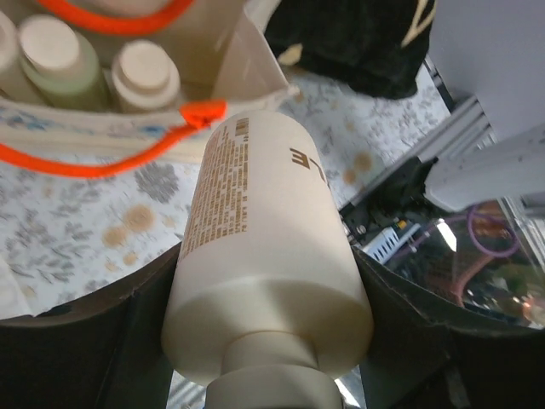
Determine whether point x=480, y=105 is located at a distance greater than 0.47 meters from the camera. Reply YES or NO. YES
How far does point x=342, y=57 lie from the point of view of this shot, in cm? Close to 48.6 centimeters.
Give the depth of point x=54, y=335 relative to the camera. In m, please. I'd estimate 0.053 meters.
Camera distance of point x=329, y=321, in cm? Estimated at 9.2 centimeters.
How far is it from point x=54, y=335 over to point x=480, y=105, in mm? Around 836 millimeters, point to point.
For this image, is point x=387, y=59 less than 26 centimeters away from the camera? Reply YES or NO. NO
